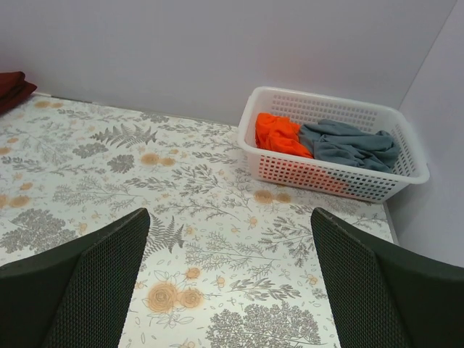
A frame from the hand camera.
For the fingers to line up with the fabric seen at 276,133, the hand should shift 8.8 centimeters to the right.
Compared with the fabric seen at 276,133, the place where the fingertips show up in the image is lower.
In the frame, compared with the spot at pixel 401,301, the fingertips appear higher.
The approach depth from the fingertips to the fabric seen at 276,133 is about 35.1 centimeters.
